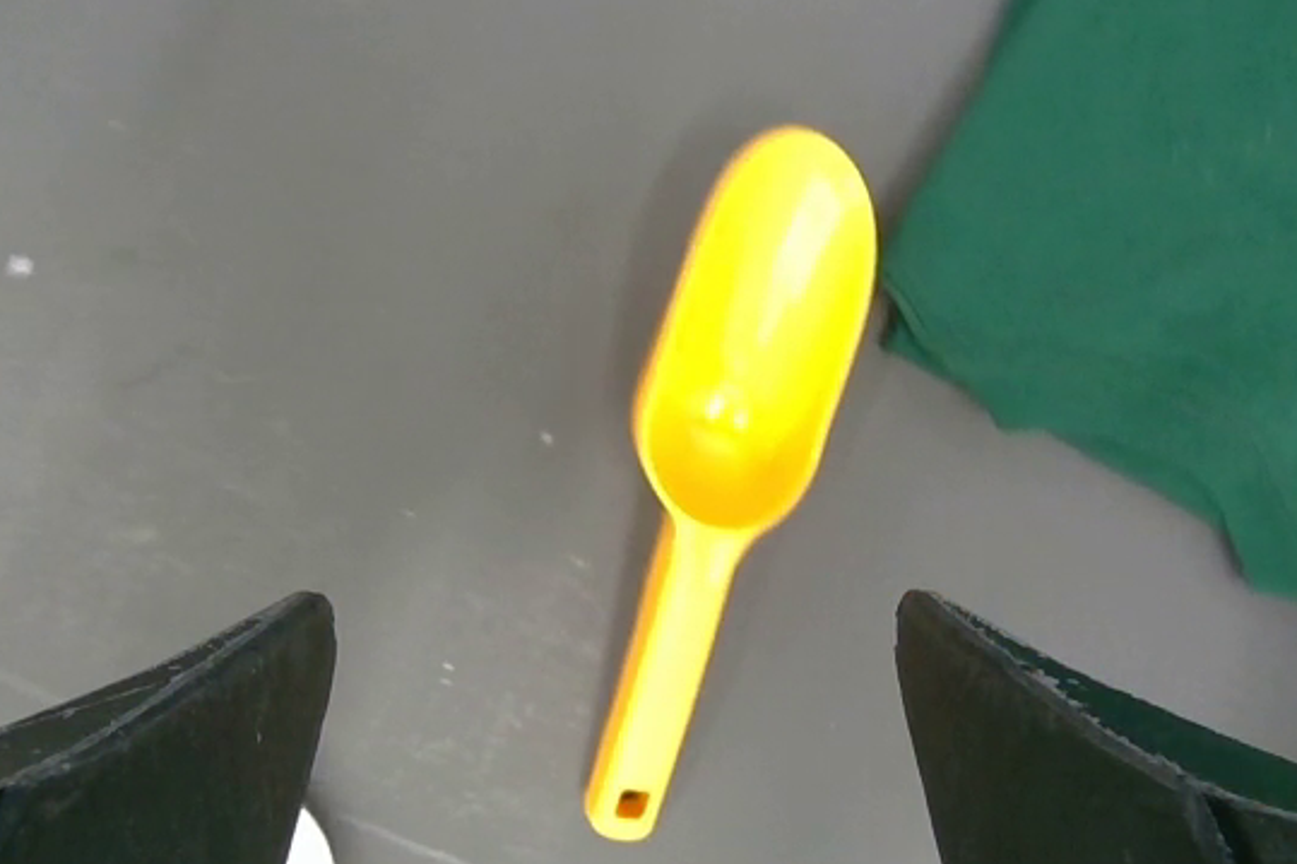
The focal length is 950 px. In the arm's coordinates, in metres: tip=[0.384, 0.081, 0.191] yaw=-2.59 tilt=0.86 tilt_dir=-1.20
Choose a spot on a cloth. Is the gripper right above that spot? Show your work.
Cloth: pixel (1149, 249)
Where the gripper would land: (513, 529)
Error right in the image ≈ 0.221 m
Error up in the image ≈ 0.101 m
Image right, in the arm's axes = (cos(yaw), sin(yaw)) = (cos(-2.59), sin(-2.59)) = (-0.852, -0.524)
Image up, in the arm's axes = (-sin(yaw), cos(yaw)) = (0.524, -0.852)
Move = error right · image right + error up · image up = 0.221 · (-0.852, -0.524) + 0.101 · (0.524, -0.852) = (-0.135, -0.202) m
Target = tip + move = (0.384, 0.081) + (-0.135, -0.202) = (0.249, -0.121) m
Distance to move = √((-0.135)² + (-0.202)²) = 0.243 m
Lined up (within 0.02 m)? 0.243 ≥ 0.02, so no
